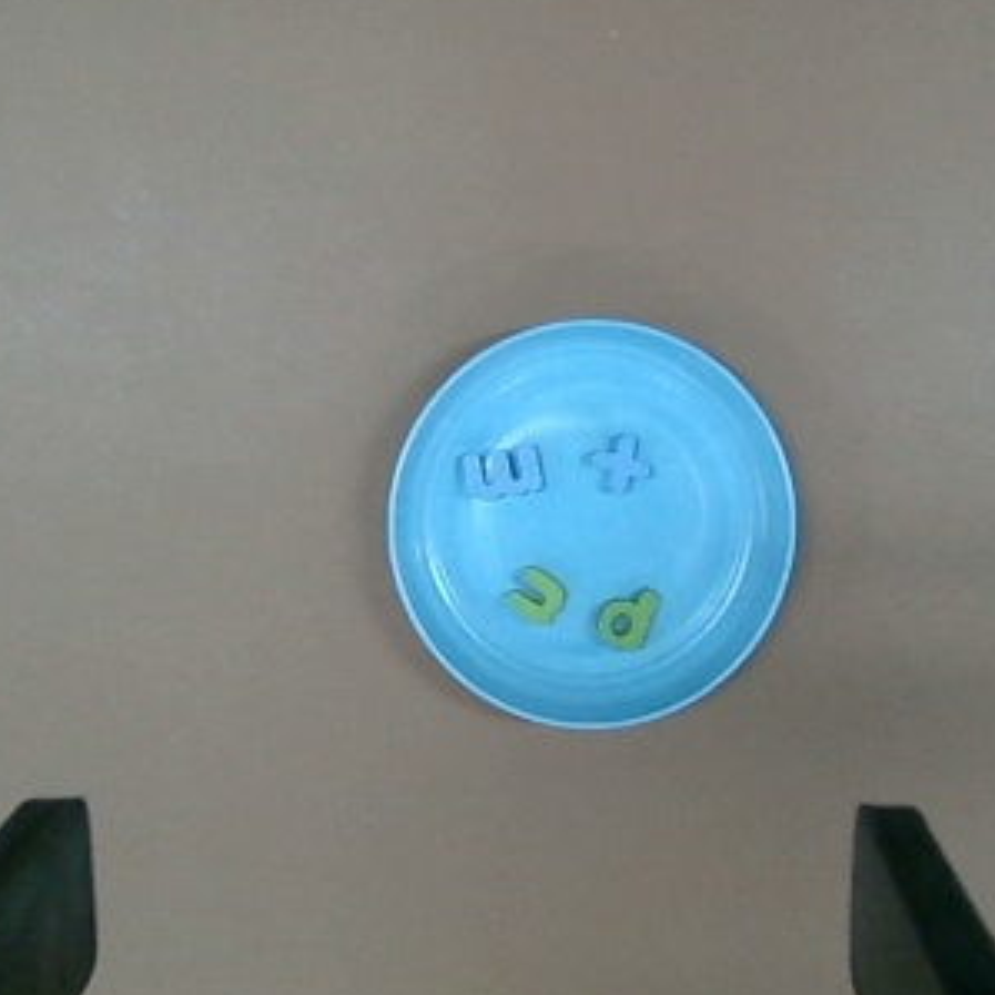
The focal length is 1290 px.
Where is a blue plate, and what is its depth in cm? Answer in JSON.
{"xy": [590, 507], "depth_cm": 64.9}
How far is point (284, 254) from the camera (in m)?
0.65
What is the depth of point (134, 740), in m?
0.64
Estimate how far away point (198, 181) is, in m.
0.64
